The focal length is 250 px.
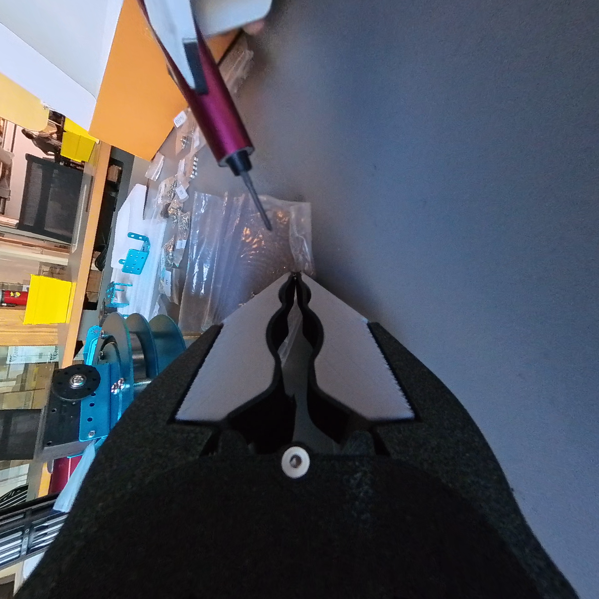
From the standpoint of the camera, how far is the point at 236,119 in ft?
0.382

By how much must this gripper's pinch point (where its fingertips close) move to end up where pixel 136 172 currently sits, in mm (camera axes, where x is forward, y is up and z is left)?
(366, 247, 336)

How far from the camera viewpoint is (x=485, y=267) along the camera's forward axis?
92mm

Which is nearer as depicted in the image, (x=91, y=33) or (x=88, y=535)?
(x=88, y=535)

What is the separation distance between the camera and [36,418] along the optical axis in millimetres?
1791

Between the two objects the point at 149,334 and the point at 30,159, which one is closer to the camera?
the point at 149,334

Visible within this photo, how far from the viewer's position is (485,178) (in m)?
0.095

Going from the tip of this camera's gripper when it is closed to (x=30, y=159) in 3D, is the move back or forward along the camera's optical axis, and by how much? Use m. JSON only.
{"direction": "forward", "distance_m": 1.273}

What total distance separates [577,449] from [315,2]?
279 millimetres

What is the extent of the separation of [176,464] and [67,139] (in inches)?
62.68

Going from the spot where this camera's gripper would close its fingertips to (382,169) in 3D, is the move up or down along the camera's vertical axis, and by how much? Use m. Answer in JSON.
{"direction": "up", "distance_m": 0.050}

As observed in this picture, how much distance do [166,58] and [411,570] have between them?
18.0 cm

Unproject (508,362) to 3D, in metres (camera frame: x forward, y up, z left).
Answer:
(0.084, -0.021, -0.070)

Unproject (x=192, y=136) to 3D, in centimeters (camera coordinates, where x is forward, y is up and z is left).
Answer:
(30.3, 19.7, 12.9)

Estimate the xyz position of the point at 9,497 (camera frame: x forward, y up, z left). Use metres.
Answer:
(2.468, -1.944, 2.851)

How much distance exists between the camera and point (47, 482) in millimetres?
1102

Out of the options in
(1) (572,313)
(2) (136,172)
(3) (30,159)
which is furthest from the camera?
(3) (30,159)

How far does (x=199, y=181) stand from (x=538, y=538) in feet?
1.115

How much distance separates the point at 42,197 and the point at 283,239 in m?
2.090

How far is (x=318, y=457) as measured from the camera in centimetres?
5.2

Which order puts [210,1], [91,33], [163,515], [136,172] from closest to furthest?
1. [163,515]
2. [210,1]
3. [91,33]
4. [136,172]

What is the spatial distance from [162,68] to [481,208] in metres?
0.371

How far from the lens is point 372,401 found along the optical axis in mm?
68

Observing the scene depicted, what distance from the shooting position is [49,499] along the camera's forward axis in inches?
11.56

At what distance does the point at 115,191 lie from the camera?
109.9 cm

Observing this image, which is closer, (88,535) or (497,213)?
(88,535)

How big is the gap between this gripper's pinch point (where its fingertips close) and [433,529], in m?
0.124
